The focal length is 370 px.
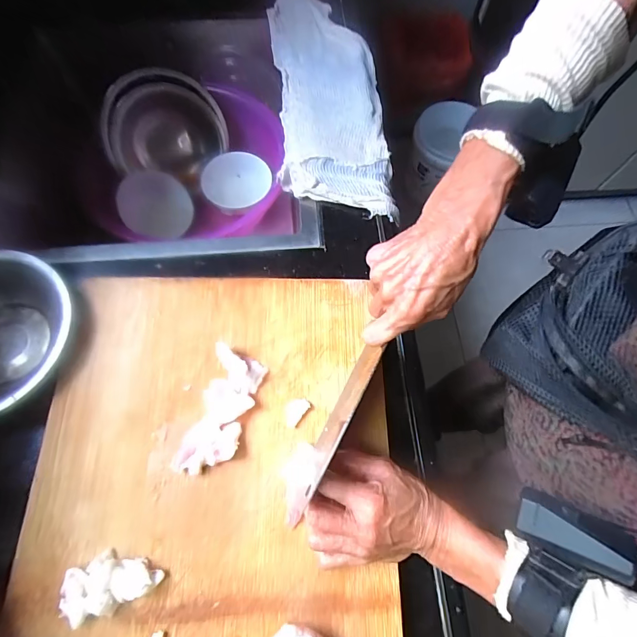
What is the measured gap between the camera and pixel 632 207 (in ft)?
4.887

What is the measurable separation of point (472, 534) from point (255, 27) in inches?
31.59

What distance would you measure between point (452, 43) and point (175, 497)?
59.98 inches

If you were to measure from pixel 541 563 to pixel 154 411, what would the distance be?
1.139ft

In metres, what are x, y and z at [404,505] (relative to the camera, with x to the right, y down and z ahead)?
(0.069, 0.151, 0.301)

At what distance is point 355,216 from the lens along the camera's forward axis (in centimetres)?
48.5

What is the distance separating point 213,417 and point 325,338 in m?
0.137

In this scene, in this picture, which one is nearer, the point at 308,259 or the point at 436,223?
the point at 436,223

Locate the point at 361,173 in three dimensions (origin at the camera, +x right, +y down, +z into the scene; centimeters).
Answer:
(5.8, -19.6, 50.6)

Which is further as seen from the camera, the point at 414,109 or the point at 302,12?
the point at 414,109

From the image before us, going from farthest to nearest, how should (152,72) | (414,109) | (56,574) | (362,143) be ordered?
(414,109), (152,72), (362,143), (56,574)

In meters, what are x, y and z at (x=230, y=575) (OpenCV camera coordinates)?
(-0.076, 0.222, 0.324)

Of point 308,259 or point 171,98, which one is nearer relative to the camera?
point 308,259

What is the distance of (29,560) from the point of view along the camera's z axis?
0.325m

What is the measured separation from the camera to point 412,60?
1201mm

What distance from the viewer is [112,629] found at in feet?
1.011

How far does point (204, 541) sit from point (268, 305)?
9.11 inches

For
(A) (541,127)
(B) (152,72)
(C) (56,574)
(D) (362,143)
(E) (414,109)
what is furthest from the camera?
(E) (414,109)

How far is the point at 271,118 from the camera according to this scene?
65.6 cm

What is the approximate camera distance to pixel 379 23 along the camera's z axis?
3.317ft

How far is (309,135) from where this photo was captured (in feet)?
1.747

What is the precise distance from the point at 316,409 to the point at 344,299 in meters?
0.124

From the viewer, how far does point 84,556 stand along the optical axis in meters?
0.322
